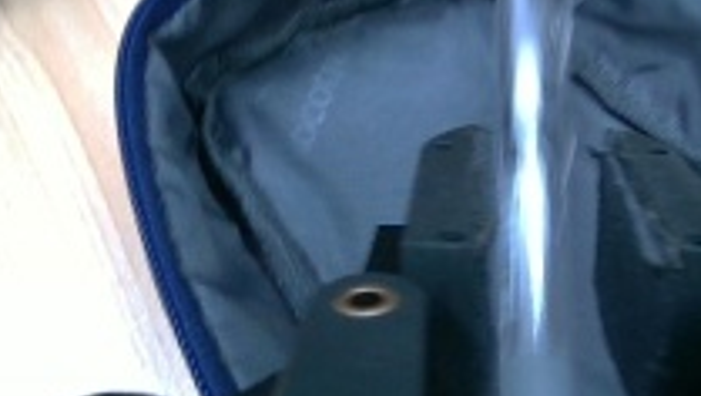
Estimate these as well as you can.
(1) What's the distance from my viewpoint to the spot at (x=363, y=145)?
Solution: Looks like 171 millimeters.
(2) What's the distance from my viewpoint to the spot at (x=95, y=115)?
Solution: Looks like 202 millimeters.
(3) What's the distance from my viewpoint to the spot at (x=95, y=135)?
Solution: Looks like 199 millimeters.
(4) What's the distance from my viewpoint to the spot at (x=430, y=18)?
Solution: Looks like 189 millimeters.
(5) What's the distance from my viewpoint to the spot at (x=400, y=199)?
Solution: Looks like 163 millimeters.
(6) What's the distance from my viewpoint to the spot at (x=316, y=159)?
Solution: Looks like 169 millimeters.
